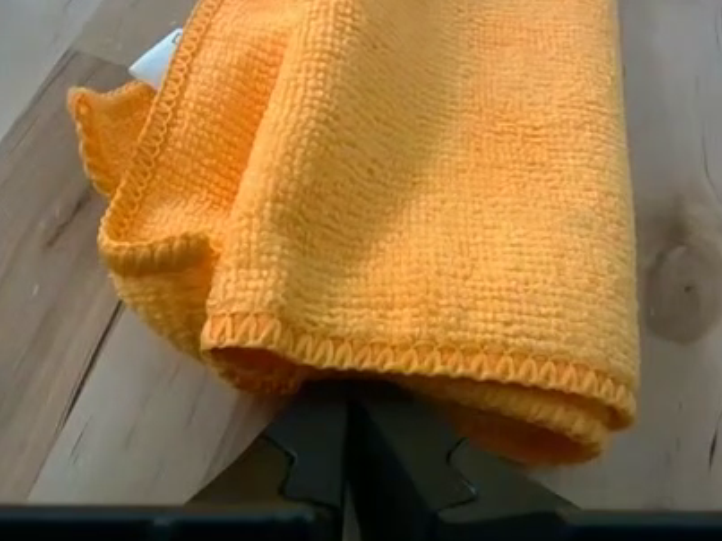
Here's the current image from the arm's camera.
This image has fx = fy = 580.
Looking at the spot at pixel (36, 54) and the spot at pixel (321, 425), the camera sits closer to the spot at pixel (321, 425).
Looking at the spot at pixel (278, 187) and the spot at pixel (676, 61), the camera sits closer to the spot at pixel (278, 187).
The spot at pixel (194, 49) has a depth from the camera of 0.11 meters.
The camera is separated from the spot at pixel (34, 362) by 0.11 meters.
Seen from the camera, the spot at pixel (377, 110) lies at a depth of 0.10 meters.
